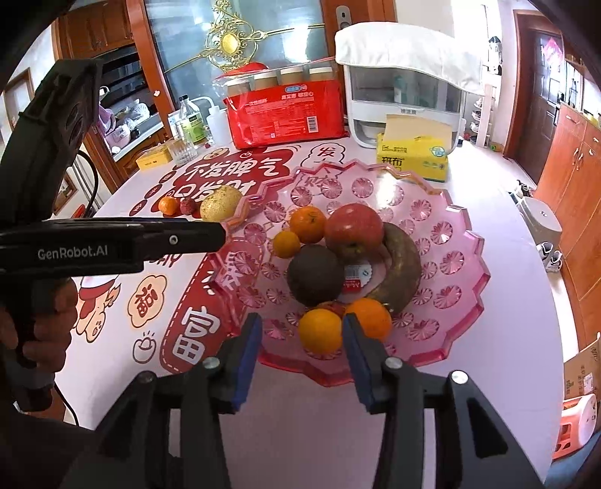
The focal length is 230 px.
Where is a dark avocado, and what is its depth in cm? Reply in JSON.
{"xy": [316, 275], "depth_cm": 20.4}
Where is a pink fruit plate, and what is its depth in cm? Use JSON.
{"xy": [443, 301], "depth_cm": 17.5}
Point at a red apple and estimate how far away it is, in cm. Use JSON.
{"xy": [353, 230], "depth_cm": 22.5}
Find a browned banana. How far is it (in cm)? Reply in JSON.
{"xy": [402, 271], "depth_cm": 20.2}
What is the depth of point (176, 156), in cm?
57.6
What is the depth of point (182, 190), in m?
0.472
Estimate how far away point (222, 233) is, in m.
0.139
